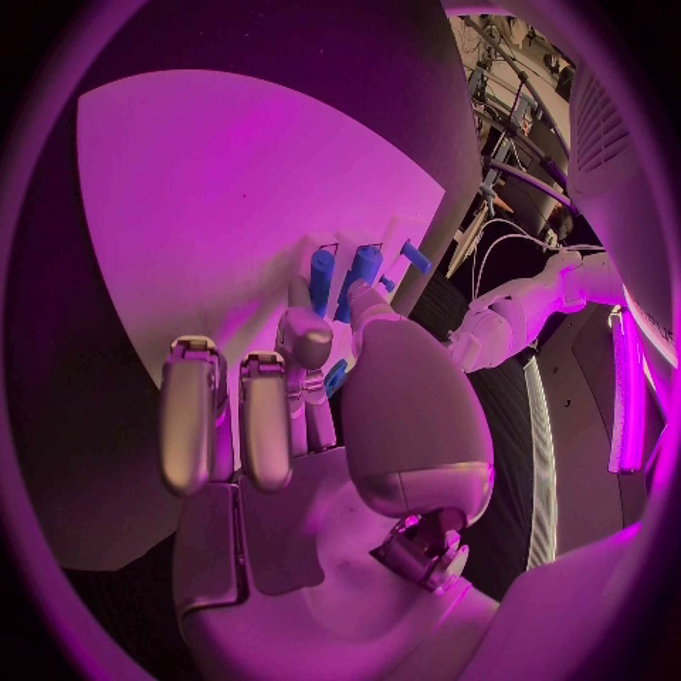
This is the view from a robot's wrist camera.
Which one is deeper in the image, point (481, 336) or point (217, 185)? Point (481, 336)
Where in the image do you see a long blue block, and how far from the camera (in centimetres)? (366, 270), 14 cm
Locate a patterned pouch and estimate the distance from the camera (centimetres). No patterned pouch visible
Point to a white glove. Not in frame
